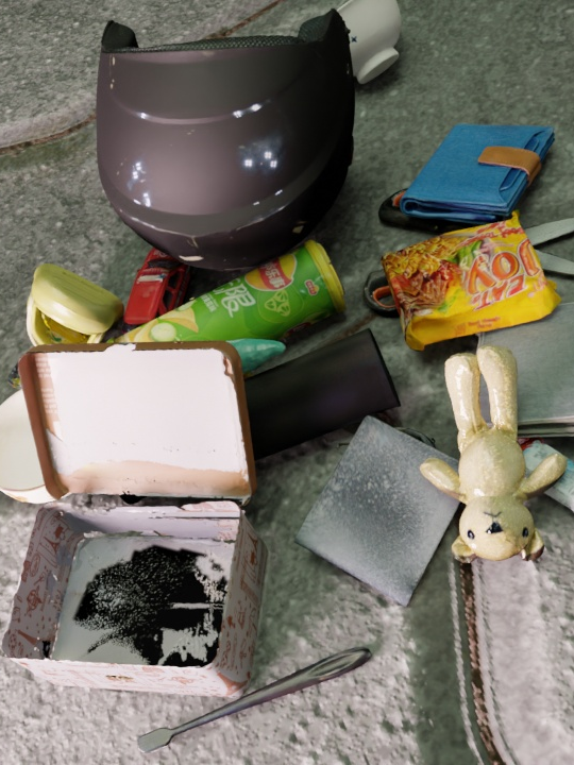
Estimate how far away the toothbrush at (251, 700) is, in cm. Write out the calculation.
Opposite edges: (138, 744), (370, 652)
Real span across the line of sight ≈ 18.1 cm
Span in pixels = √((370 − 138)² + (744 − 652)²) = 250 px
Focal length ≈ 980 px
Depth = focal length × real span / span in pixels = 980 × 18.1 / 250 = 71.0 cm
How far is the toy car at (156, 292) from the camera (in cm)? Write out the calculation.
Opposite edges: (159, 250), (130, 327)
Real span across the line of sight ≈ 8.0 cm
Span in pixels = √((159 − 130)² + (327 − 250)²) = 82 px
Depth = focal length × real span / span in pixels = 980 × 8.0 / 82 = 95.6 cm
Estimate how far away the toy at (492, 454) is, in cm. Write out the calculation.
Opposite edges: (454, 354), (535, 560)
Real span across the line of sight ≈ 15.9 cm
Span in pixels = √((535 − 454)² + (560 − 354)²) = 221 px
Depth = focal length × real span / span in pixels = 980 × 15.9 / 221 = 70.5 cm
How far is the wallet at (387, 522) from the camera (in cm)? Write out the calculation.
Opposite edges: (424, 442), (349, 574)
Real span across the line of sight ≈ 11.6 cm
Span in pixels = √((424 − 349)² + (574 − 442)²) = 152 px
Depth = focal length × real span / span in pixels = 980 × 11.6 / 152 = 74.8 cm
